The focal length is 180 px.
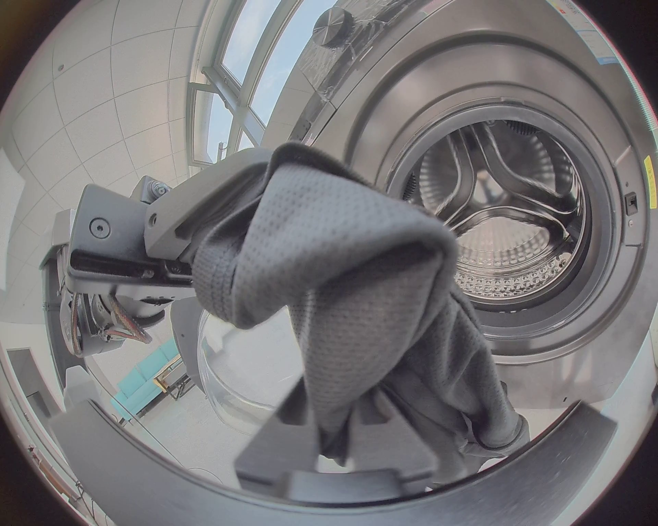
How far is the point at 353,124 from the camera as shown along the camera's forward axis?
0.191 meters

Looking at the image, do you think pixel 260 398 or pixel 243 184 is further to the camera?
pixel 260 398

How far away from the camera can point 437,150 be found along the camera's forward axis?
360 mm

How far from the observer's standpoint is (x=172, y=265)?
0.239ft

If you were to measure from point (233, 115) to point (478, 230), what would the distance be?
6.455 feet

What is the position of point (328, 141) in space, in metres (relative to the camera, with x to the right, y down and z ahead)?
(-0.002, -0.175, 0.228)

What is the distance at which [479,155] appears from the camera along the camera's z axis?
0.946 ft

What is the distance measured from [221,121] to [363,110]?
7.757 feet

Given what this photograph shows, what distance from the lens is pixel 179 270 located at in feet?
0.251

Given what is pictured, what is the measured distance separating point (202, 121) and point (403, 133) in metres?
2.861

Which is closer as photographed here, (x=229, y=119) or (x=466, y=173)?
(x=466, y=173)

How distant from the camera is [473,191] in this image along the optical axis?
0.339m

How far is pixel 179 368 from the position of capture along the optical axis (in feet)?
5.945

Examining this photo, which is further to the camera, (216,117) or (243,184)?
(216,117)

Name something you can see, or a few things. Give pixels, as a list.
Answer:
- cloth (342, 275)
- drum (508, 226)

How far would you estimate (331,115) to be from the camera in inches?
7.77

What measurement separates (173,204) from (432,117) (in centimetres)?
23.1

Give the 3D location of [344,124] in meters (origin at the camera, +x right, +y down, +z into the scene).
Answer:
(0.019, -0.182, 0.197)
